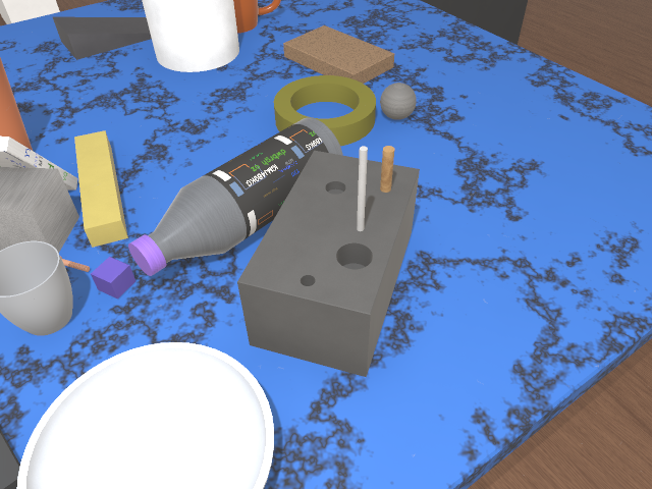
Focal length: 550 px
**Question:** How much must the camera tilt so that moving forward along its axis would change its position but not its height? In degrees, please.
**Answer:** 45

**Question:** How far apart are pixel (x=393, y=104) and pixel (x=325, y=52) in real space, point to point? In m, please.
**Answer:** 0.16

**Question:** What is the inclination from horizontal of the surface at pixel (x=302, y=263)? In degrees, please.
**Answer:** 0

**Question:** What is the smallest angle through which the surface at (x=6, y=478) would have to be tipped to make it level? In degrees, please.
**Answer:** 1

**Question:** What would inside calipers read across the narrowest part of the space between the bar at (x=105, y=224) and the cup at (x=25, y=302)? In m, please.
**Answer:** 0.05

